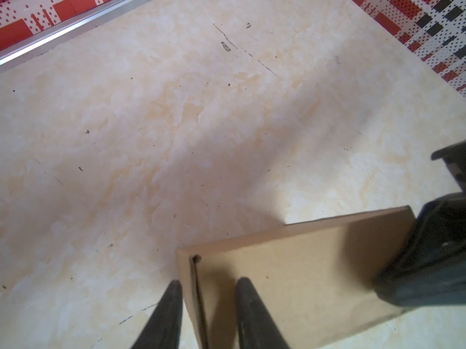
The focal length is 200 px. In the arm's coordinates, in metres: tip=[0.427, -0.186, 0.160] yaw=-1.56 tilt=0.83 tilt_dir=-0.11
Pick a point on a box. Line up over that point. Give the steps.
Box: at (311, 266)
Spot straight below the gripper: (207, 292)
Gap right in the picture ~ 0.055 m
Gap up in the picture ~ 0.010 m
Picture right, in the arm's axes = (cos(yaw), sin(yaw)) = (cos(-1.56), sin(-1.56)) = (0.011, -1.000)
Picture up, in the arm's axes = (-sin(yaw), cos(yaw)) = (1.000, 0.011)
Move = gap right * picture right + gap up * picture up = 0.055 * (0.011, -1.000) + 0.010 * (1.000, 0.011) = (0.011, -0.055) m
Goal = tip + move = (0.427, -0.186) + (0.011, -0.055) = (0.438, -0.241) m
Distance to move = sqrt(0.011**2 + (-0.055)**2) = 0.056 m
Lined up already (within 0.02 m)? 0.056 >= 0.02, so no
